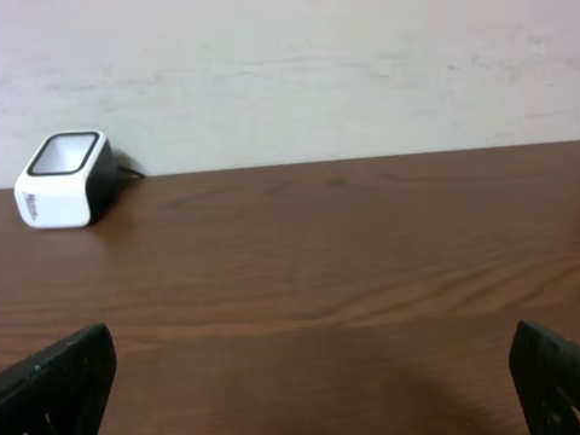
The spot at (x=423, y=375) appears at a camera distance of 27 cm.
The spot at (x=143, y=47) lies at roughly 51 cm from the camera.
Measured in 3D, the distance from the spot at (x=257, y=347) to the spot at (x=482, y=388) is 16 cm.
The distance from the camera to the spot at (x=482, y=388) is 26 cm.
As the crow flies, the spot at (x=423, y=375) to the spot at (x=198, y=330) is 18 cm.
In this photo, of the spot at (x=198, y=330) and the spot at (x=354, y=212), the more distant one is the spot at (x=354, y=212).
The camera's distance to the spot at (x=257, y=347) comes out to 31 cm.
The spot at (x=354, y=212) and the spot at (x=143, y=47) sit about 34 cm from each other.
